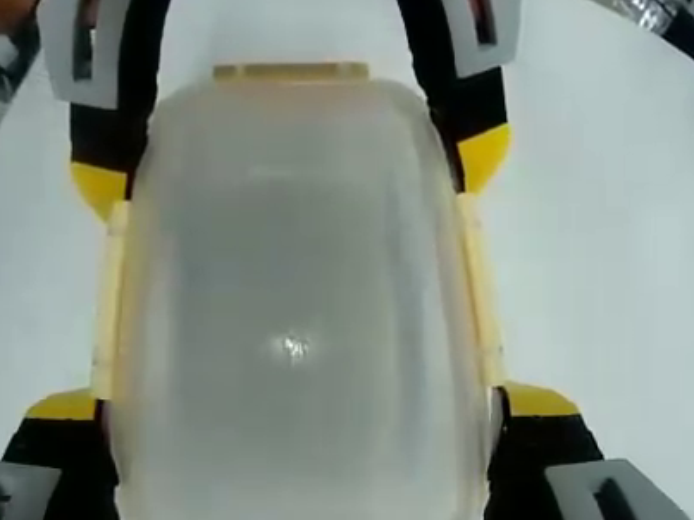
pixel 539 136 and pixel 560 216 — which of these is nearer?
pixel 560 216

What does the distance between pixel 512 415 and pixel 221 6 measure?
1.105 ft

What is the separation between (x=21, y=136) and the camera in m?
0.177

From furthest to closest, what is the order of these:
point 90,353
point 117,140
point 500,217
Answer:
point 500,217
point 90,353
point 117,140

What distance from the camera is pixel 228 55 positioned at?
220 mm

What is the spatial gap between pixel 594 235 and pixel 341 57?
0.717 ft

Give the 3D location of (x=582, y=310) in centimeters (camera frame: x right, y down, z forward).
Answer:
(14.6, 3.5, 18.9)

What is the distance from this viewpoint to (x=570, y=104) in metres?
0.255

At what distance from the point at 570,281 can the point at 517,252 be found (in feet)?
0.144

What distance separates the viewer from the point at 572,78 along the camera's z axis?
0.892 ft

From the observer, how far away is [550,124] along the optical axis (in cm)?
23.9

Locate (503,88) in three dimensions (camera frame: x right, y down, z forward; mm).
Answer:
(49, -49, 94)

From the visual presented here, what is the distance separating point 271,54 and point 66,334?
0.739ft

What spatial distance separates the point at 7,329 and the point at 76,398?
0.129m

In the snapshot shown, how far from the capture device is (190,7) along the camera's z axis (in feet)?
0.782

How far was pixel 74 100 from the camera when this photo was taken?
75 millimetres

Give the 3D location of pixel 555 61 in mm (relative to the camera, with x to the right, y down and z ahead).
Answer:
(214, -184, 277)

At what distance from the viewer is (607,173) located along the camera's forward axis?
0.765 feet

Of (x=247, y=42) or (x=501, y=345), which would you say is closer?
(x=501, y=345)

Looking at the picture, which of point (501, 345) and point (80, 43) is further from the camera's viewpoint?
point (501, 345)

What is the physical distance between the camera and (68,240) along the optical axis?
16.1 cm

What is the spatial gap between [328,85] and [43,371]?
222 millimetres

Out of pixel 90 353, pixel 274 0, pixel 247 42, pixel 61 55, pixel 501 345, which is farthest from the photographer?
pixel 274 0
